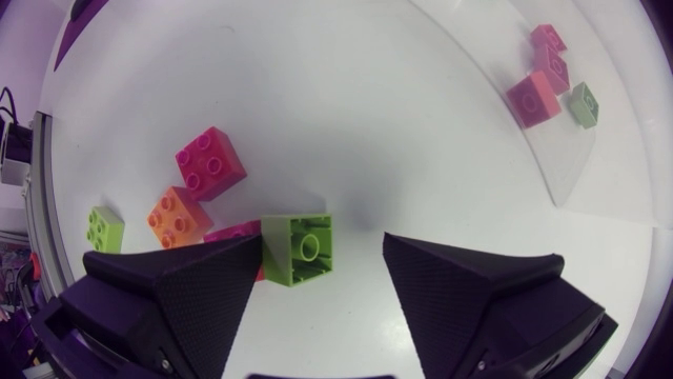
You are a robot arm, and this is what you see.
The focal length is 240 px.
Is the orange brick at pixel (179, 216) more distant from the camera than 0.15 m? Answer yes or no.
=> no
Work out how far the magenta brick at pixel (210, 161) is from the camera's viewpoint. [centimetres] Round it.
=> Its depth is about 12 cm.
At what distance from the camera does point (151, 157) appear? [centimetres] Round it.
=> I'd say 14 cm.
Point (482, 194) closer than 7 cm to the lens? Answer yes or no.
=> no
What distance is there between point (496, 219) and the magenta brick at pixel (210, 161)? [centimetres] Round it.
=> 18 cm
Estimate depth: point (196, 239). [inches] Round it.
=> Looks like 5 in.
